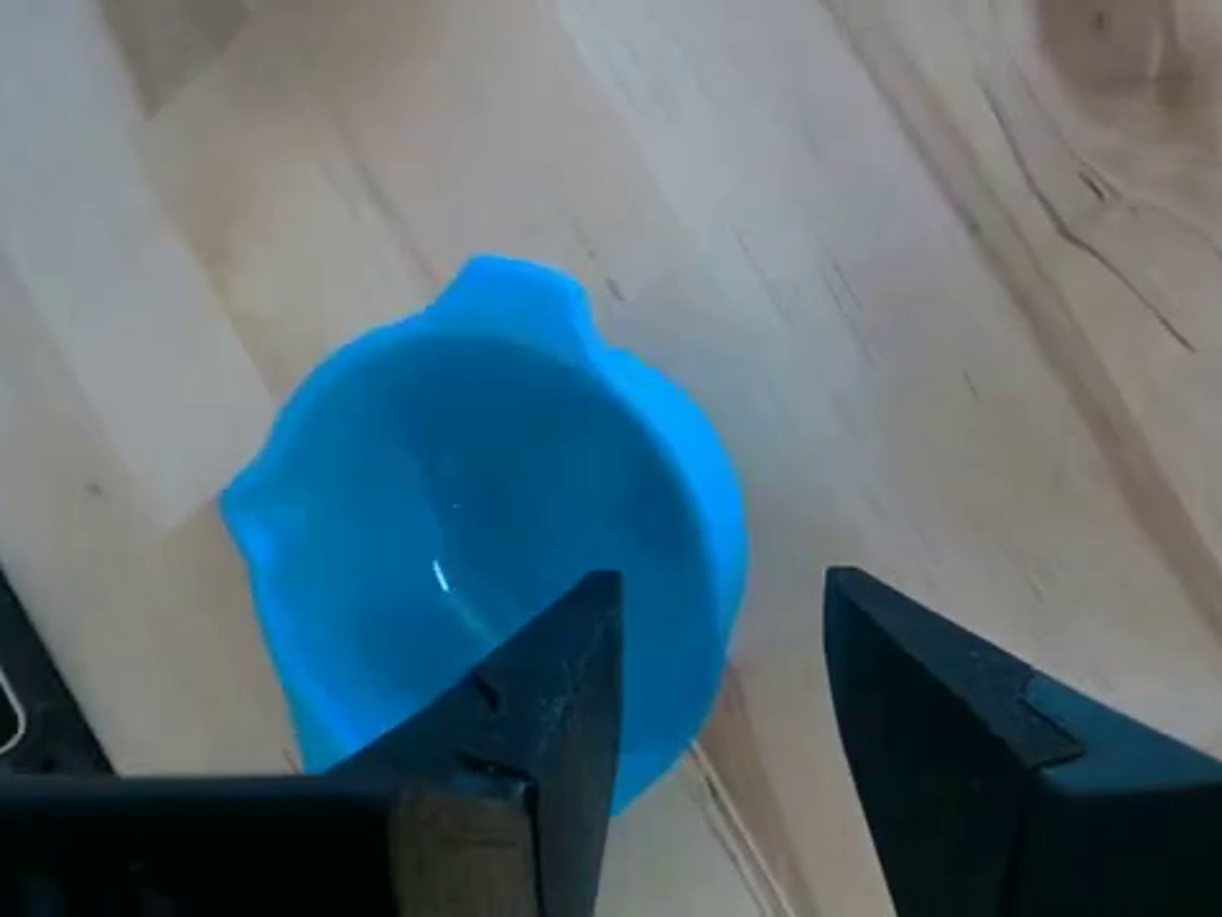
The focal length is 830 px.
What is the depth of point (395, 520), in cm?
13.3
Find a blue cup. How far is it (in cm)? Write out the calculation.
Position in the image: (490, 462)
Opposite edges: (225, 491), (743, 556)
Size in the image = sqrt((743 - 225)^2 + (556 - 491)^2) = 522 px
Real size: about 7.7 cm
Depth = focal length * real size / size in the image = 830 * 7.7 / 522 = 12.2 cm
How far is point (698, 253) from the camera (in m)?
0.137
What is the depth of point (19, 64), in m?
0.172
